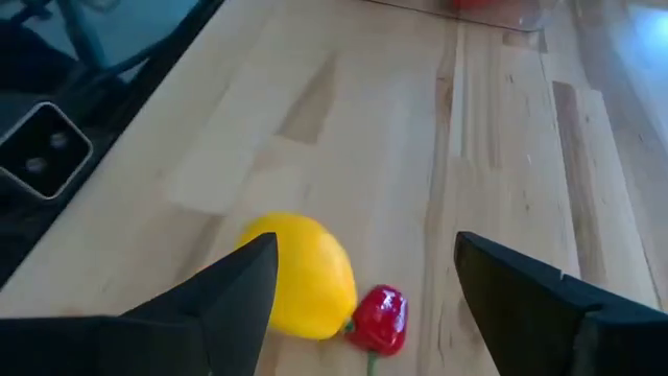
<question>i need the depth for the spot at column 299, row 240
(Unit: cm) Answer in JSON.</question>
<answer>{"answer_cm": 15}</answer>
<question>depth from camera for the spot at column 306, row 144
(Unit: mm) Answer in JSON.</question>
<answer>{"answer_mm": 240}</answer>
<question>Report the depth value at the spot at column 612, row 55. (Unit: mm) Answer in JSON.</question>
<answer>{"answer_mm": 327}</answer>
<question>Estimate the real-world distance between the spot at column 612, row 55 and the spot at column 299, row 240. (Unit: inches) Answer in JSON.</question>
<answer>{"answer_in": 14}</answer>
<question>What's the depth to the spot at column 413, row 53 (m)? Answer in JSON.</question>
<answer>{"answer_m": 0.30}</answer>
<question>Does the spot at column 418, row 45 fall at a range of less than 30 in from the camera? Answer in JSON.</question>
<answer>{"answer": true}</answer>
